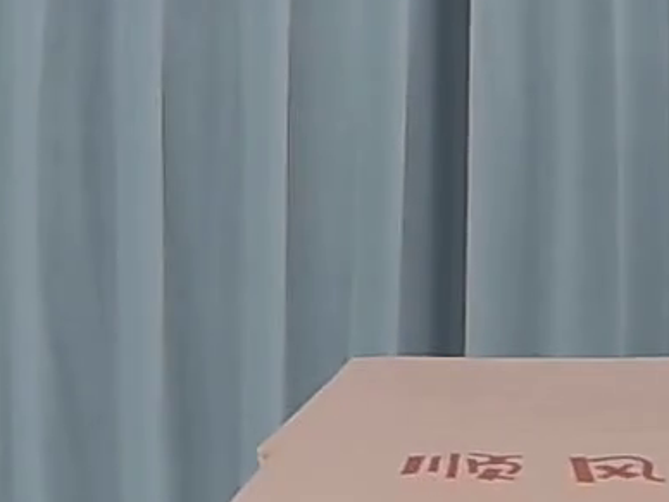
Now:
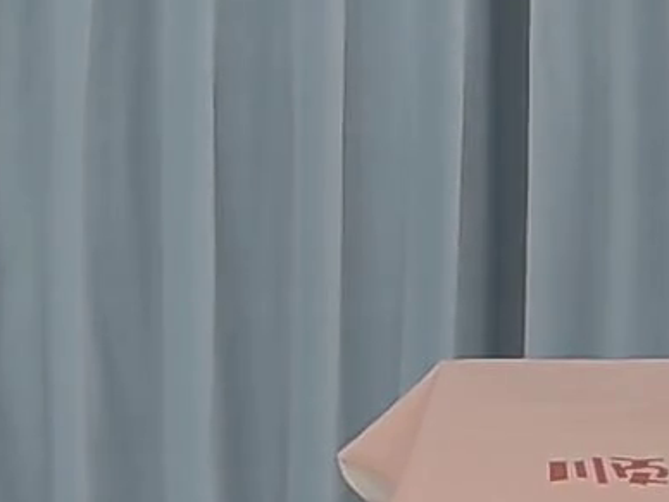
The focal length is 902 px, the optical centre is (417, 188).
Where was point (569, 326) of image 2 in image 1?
[512, 326]
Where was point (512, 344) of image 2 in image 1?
[452, 342]
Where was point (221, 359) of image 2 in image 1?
[171, 357]
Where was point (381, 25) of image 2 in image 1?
[327, 27]
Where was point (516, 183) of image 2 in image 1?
[459, 183]
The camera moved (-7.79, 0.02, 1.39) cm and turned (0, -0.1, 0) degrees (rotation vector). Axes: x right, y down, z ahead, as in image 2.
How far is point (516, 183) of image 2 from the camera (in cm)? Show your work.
Same point in image 1: (459, 183)
Lens distortion: small
With the camera's turn undone = (459, 183) rotated by (0, 0.1, 0) degrees = (461, 183)
Parallax in x = 461 − 516 = -55 px
Pixels from centre = 461 − 417 = 44 px
Depth = (focal length × move right − pixels from centre × move ahead) / parallax = (902 × (-7.79) − 44 × 1.39) / (-55) = (-7026.58 − 61.16) / (-55) = -7087.74 / (-55) = 128.9 cm
